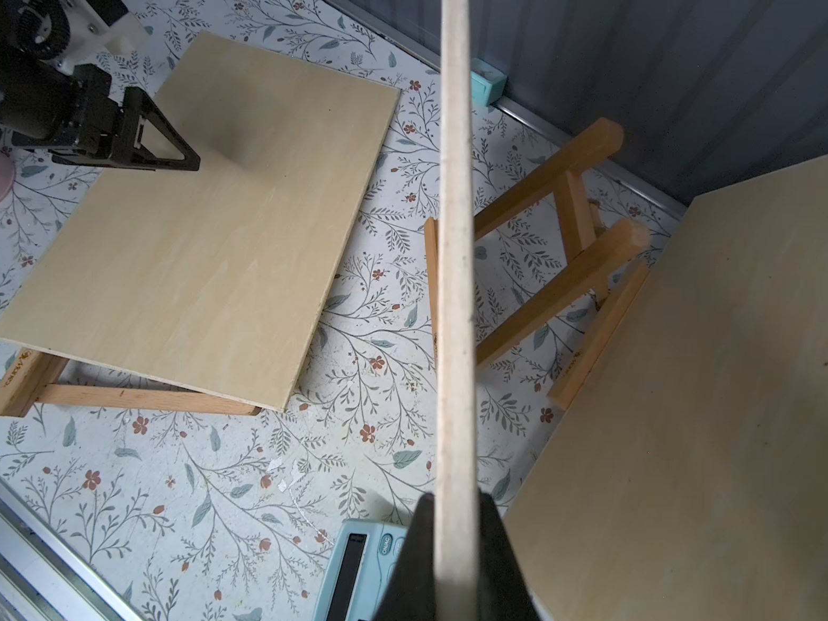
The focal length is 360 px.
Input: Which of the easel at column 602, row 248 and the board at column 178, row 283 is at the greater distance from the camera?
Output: the board
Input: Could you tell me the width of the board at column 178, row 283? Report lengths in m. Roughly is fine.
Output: 0.30 metres
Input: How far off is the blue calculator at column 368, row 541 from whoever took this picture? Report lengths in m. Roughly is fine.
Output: 0.35 metres
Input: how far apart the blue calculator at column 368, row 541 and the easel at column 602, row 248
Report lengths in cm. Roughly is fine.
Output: 33 centimetres
